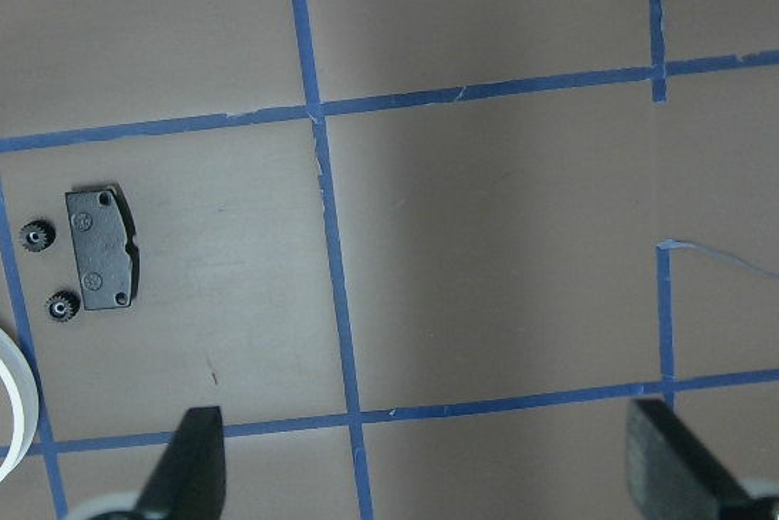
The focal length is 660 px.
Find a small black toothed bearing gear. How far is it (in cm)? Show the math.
Position in the image: (37, 235)
Edge pixels: (19, 236), (54, 236)
Size in pixels = 54 − 19 = 35 px
Real size ≈ 2.4 cm
Distance from the camera = focal length × real size ÷ size in pixels = 660 × 2.4 ÷ 35 = 45.3 cm
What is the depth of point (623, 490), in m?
0.52
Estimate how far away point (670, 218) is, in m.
0.48
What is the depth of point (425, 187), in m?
0.48
